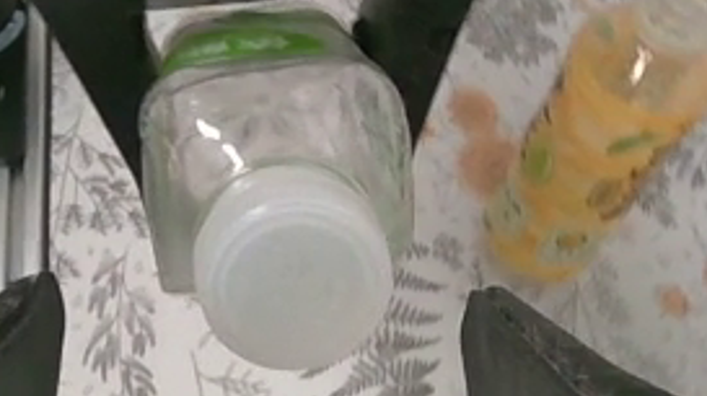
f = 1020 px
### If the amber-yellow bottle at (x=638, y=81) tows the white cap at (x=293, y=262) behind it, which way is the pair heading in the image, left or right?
Right

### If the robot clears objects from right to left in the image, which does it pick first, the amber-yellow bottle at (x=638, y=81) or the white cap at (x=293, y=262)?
The amber-yellow bottle

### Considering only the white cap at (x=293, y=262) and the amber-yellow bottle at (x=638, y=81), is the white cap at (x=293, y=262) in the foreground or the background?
The foreground

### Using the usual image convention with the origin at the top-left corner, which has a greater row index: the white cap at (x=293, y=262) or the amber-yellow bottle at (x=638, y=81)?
The white cap

